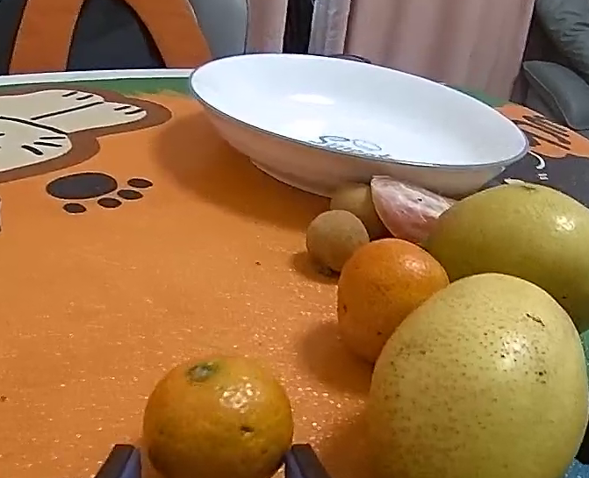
Q1. Depth estimate for the small mandarin @ x=219, y=427, please. [mm] Leave out the unit.
A1. 143

Q2. Is the point at x=244, y=393 in excess of 300 mm from the lens?
A2. no

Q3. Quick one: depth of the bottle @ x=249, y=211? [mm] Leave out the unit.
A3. can't see any bottle

Q4. How much distance separates the camera from the point at x=463, y=53? [mm] Leave out the unit.
A4. 1981

